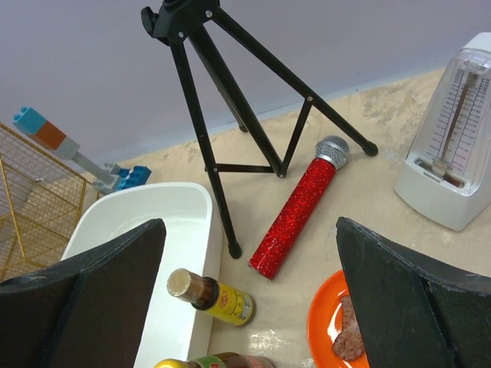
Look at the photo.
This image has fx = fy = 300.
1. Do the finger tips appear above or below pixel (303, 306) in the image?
above
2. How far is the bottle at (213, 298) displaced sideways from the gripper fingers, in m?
left: 0.04 m
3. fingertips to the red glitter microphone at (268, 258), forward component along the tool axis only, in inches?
4 in
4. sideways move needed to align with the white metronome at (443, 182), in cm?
right: 21 cm
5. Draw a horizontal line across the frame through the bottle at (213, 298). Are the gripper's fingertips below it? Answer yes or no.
no
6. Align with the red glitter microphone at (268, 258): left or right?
right
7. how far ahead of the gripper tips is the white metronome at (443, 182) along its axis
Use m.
0.13 m
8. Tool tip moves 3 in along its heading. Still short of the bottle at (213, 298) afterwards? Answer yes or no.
no
